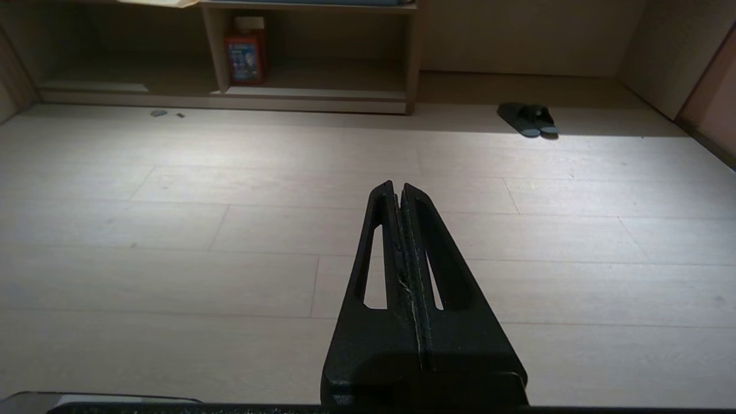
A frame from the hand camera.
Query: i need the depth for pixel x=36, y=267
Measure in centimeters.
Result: I'd estimate 92.2 cm.
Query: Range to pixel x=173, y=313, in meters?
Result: Roughly 0.837 m from the viewpoint.
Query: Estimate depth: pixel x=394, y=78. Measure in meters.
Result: 1.736 m from the camera.
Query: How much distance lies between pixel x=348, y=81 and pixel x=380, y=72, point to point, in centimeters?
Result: 18.9 cm
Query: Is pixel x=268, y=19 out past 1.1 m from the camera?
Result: yes
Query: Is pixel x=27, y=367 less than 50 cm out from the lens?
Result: no
